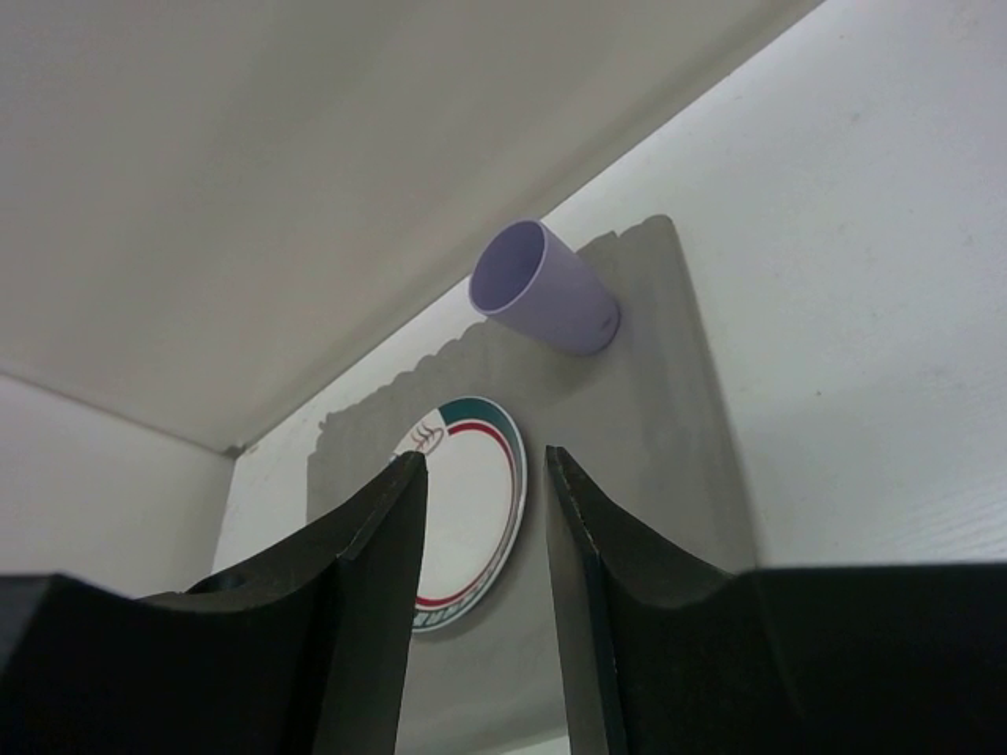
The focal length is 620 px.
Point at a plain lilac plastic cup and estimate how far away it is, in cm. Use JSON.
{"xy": [542, 287], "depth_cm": 42.4}
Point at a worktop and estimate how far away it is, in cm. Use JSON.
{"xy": [883, 315], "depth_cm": 35.6}
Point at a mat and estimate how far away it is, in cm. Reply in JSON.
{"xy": [677, 456], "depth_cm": 40.2}
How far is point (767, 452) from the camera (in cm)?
37.0
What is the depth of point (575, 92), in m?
0.561
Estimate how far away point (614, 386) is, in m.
0.466
